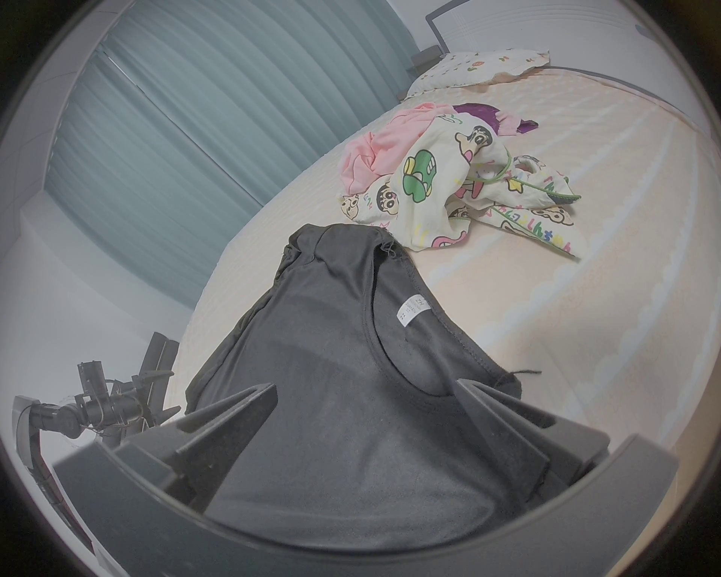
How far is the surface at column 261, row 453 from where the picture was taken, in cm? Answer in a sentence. The distance between the lens and the surface at column 261, row 453 is 17.4 cm.
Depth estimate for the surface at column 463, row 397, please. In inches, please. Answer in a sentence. In this image, the depth of the surface at column 463, row 397 is roughly 3.2 in.
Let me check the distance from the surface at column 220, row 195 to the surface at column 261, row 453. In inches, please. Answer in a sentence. The surface at column 220, row 195 and the surface at column 261, row 453 are 68.9 in apart.
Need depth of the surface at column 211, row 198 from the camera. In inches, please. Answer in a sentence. The camera sees the surface at column 211, row 198 at a depth of 49.0 in.
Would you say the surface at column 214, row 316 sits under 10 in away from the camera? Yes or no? no
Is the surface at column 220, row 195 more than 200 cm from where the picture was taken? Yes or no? no
